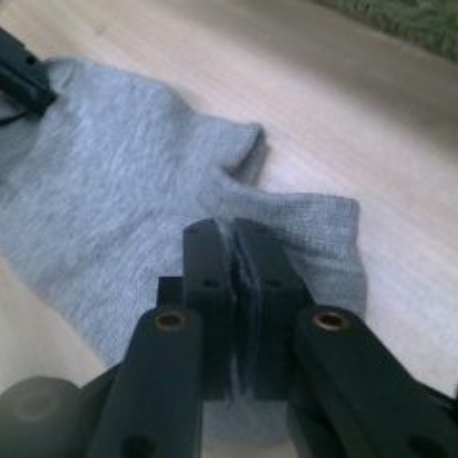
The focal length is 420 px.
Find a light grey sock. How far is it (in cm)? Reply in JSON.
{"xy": [124, 166], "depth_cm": 12.2}
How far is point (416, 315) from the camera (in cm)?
9.6
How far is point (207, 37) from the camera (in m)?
0.149
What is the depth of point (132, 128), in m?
0.127
